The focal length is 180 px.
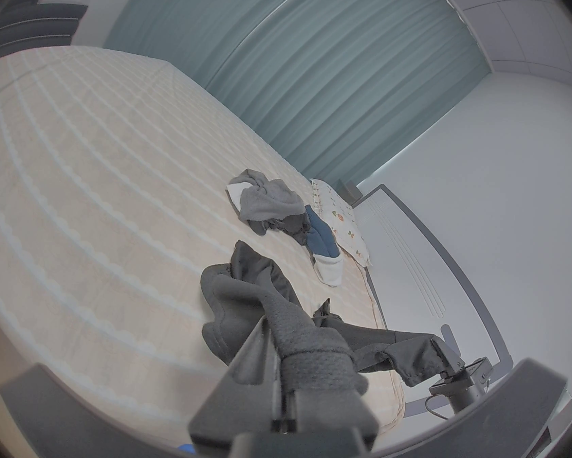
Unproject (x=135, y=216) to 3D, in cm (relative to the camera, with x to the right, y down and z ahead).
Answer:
(-26.0, -2.0, 24.5)

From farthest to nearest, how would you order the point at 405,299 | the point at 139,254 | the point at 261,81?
the point at 261,81, the point at 405,299, the point at 139,254

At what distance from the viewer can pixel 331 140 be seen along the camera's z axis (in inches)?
58.64

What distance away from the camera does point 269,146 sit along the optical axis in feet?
3.872

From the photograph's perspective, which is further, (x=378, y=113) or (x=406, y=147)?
(x=406, y=147)

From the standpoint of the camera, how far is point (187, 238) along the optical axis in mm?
310

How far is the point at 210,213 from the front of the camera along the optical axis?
394mm

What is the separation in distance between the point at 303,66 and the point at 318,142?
68.1 centimetres

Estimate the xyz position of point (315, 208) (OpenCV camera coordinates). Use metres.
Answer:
(0.173, -0.119, 1.006)

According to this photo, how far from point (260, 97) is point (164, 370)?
171.6cm

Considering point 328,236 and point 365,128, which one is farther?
point 365,128

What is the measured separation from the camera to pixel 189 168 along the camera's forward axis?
1.379ft

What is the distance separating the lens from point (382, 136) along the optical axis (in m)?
1.423

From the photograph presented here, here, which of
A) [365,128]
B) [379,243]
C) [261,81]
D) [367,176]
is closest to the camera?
[379,243]

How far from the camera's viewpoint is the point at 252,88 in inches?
48.31

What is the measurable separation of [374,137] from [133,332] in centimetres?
191.5

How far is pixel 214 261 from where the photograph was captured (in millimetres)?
330

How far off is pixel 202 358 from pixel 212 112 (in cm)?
106.0

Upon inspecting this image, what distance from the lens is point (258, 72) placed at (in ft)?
3.764

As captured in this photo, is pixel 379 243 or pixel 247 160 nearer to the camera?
pixel 247 160

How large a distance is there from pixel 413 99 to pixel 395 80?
0.253m

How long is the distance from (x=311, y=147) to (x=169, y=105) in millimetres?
1266

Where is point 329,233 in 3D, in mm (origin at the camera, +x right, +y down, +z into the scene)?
(152, 17, 612)
